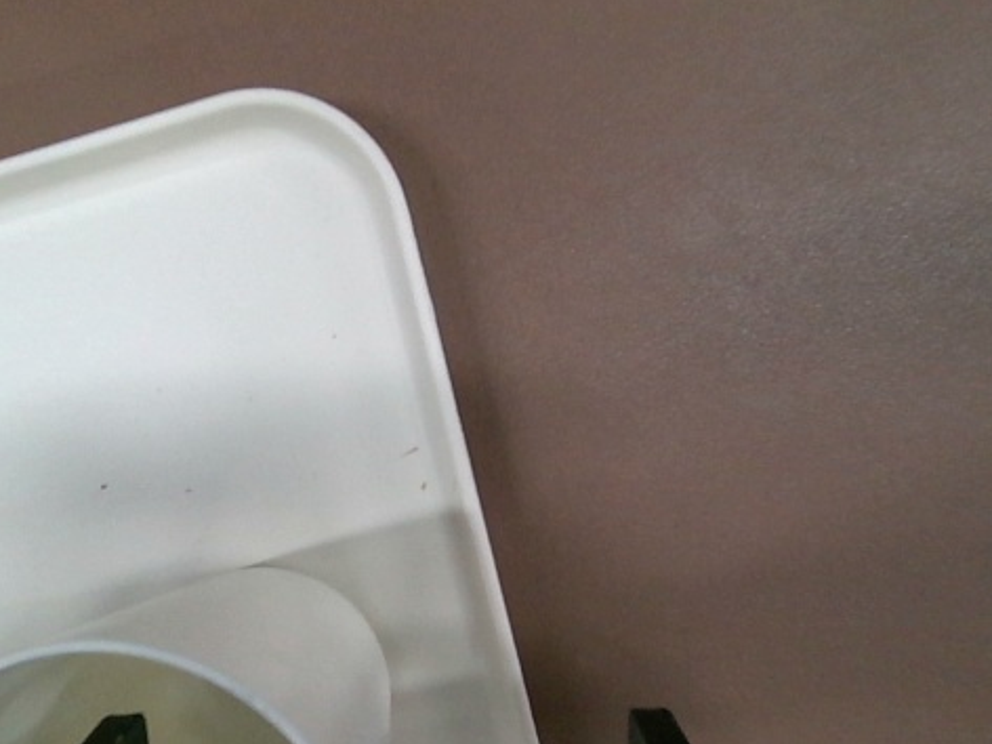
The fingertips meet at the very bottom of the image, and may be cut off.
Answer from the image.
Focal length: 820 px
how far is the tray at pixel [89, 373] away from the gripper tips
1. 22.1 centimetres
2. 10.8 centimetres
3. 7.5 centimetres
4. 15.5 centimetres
2
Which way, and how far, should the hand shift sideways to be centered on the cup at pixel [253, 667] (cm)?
left: 1.9 centimetres
